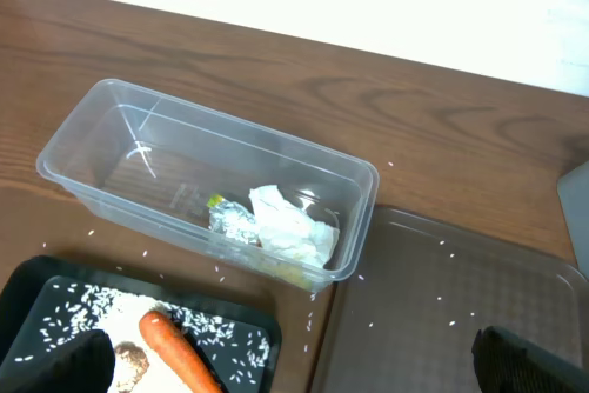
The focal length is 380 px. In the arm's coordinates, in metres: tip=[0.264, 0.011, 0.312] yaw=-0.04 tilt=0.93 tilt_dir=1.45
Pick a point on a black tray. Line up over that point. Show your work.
Black tray: at (28, 298)
Going straight down, the gripper lands at: (257, 391)
Offset right in the image ≈ -0.237 m
Offset up in the image ≈ 0.083 m
Image right, in the arm's axes = (cos(yaw), sin(yaw)) = (cos(-0.04), sin(-0.04)) = (0.999, -0.040)
Image up, in the arm's axes = (-sin(yaw), cos(yaw)) = (0.040, 0.999)
Move = offset right × image right + offset up × image up = -0.237 × (0.999, -0.040) + 0.083 × (0.040, 0.999) = (-0.233, 0.092) m
Target = tip + move = (0.264, 0.011) + (-0.233, 0.092) = (0.031, 0.103) m
Distance to move = √((-0.233)² + 0.092²) = 0.251 m
Lined up before moving (within 0.02 m)? 0.251 ≥ 0.02, so no
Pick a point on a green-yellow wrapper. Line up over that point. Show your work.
Green-yellow wrapper: at (225, 214)
Going straight down, the gripper lands at: (257, 391)
Offset right in the image ≈ -0.045 m
Offset up in the image ≈ 0.179 m
Image right, in the arm's axes = (cos(yaw), sin(yaw)) = (cos(-0.04), sin(-0.04)) = (0.999, -0.040)
Image up, in the arm's axes = (-sin(yaw), cos(yaw)) = (0.040, 0.999)
Move = offset right × image right + offset up × image up = -0.045 × (0.999, -0.040) + 0.179 × (0.040, 0.999) = (-0.038, 0.181) m
Target = tip + move = (0.264, 0.011) + (-0.038, 0.181) = (0.226, 0.192) m
Distance to move = √((-0.038)² + 0.181²) = 0.185 m
Lined up before moving (within 0.02 m)? 0.185 ≥ 0.02, so no
